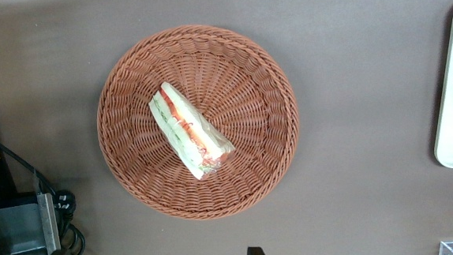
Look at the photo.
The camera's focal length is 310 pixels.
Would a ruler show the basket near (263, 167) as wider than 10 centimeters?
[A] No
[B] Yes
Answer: [B] Yes
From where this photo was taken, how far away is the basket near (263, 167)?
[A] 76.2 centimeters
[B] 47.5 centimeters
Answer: [B] 47.5 centimeters
